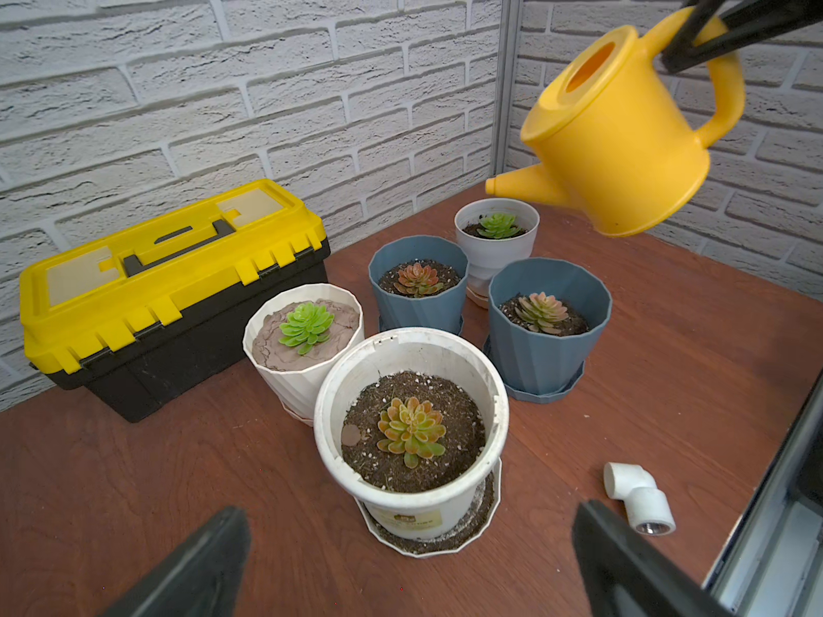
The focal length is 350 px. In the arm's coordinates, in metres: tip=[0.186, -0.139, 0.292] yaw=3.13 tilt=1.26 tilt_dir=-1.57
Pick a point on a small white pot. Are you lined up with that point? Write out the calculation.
Small white pot: at (296, 386)
Going straight down, the gripper lands: below the image
Offset right in the image: about -0.136 m
Offset up in the image: about 0.187 m
Image right, in the arm's axes = (cos(yaw), sin(yaw)) = (cos(3.13), sin(3.13)) = (-1.000, 0.012)
Image up, in the arm's axes = (-sin(yaw), cos(yaw)) = (-0.012, -1.000)
Move = offset right * image right + offset up * image up = -0.136 * (-1.000, 0.012) + 0.187 * (-0.012, -1.000) = (0.134, -0.189) m
Target = tip + move = (0.186, -0.139) + (0.134, -0.189) = (0.320, -0.328) m
Length of the move = sqrt(0.134^2 + (-0.189)^2) = 0.232 m
Lined up (within 0.02 m)? 0.232 >= 0.02, so no
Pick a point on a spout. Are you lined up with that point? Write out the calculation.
Spout: at (529, 185)
Going straight down, the gripper lands: below the image
Offset right in the image: about 0.100 m
Offset up in the image: about 0.263 m
Image right, in the arm's axes = (cos(yaw), sin(yaw)) = (cos(3.13), sin(3.13)) = (-1.000, 0.012)
Image up, in the arm's axes = (-sin(yaw), cos(yaw)) = (-0.012, -1.000)
Move = offset right * image right + offset up * image up = 0.100 * (-1.000, 0.012) + 0.263 * (-0.012, -1.000) = (-0.103, -0.262) m
Target = tip + move = (0.186, -0.139) + (-0.103, -0.262) = (0.083, -0.401) m
Length of the move = sqrt((-0.103)^2 + (-0.262)^2) = 0.282 m
Lined up (within 0.02 m)? 0.282 >= 0.02, so no
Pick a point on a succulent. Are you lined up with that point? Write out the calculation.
Succulent: at (409, 422)
Going straight down, the gripper lands: below the image
Offset right in the image: about -0.011 m
Offset up in the image: about 0.128 m
Image right, in the arm's axes = (cos(yaw), sin(yaw)) = (cos(3.13), sin(3.13)) = (-1.000, 0.012)
Image up, in the arm's axes = (-sin(yaw), cos(yaw)) = (-0.012, -1.000)
Move = offset right * image right + offset up * image up = -0.011 * (-1.000, 0.012) + 0.128 * (-0.012, -1.000) = (0.009, -0.128) m
Target = tip + move = (0.186, -0.139) + (0.009, -0.128) = (0.195, -0.267) m
Length of the move = sqrt(0.009^2 + (-0.128)^2) = 0.128 m
Lined up (within 0.02 m)? 0.128 >= 0.02, so no
